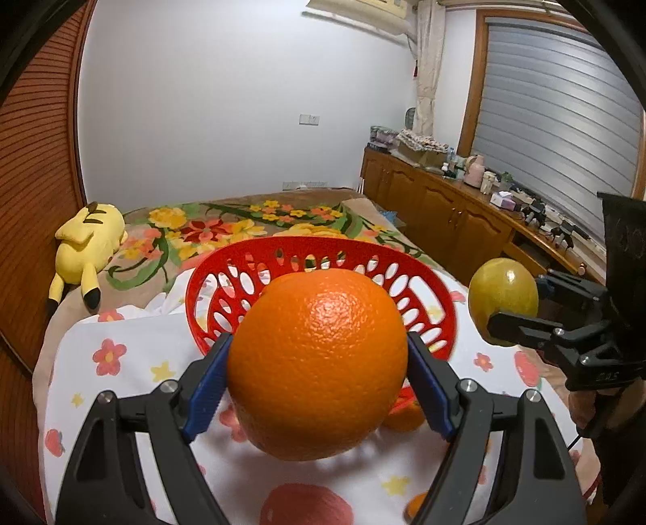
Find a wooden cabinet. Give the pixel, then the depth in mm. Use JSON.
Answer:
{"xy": [444, 210], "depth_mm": 1465}

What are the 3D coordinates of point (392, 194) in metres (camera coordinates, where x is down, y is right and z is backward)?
(-0.605, 0.598, -1.934)

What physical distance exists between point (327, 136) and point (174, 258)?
1.707m

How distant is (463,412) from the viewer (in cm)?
6.0

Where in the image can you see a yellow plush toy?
(87, 242)

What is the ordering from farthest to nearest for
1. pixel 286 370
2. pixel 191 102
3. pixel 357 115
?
pixel 357 115 > pixel 191 102 > pixel 286 370

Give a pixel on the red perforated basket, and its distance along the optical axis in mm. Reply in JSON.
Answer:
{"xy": [283, 246], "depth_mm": 305}

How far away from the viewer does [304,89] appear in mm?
1618

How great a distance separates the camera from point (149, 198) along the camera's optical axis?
63.98 inches

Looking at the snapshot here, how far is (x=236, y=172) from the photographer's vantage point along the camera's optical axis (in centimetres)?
184.8

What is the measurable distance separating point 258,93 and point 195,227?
4.134 feet

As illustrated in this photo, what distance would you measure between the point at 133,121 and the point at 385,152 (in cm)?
207.6

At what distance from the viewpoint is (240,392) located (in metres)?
0.082

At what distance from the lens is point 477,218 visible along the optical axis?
4.058ft

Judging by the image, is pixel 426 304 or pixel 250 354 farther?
pixel 426 304

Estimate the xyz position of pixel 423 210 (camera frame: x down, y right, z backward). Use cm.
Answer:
(-41.3, 74.4, -164.7)

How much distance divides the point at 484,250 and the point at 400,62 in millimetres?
1910

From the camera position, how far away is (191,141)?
5.027 feet

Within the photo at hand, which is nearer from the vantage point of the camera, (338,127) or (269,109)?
(269,109)

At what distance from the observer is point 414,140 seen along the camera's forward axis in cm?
153.6

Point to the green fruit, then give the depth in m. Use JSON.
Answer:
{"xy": [503, 301], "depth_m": 0.127}
